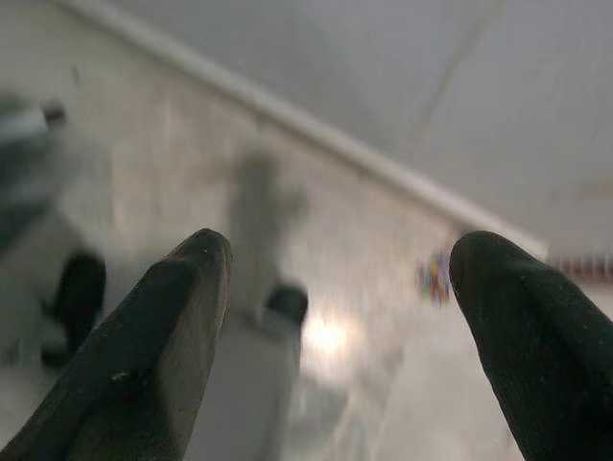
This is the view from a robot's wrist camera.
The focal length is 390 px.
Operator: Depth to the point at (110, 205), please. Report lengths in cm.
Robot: 66 cm
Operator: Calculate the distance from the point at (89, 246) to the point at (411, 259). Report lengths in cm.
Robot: 55 cm
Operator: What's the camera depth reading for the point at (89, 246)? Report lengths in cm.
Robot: 65 cm
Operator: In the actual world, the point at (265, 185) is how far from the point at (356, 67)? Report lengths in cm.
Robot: 31 cm
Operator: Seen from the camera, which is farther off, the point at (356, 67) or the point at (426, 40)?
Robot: The point at (356, 67)
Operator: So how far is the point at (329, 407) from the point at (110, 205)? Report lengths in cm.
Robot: 50 cm
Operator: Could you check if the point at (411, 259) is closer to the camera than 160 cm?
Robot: Yes
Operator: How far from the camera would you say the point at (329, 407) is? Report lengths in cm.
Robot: 63 cm
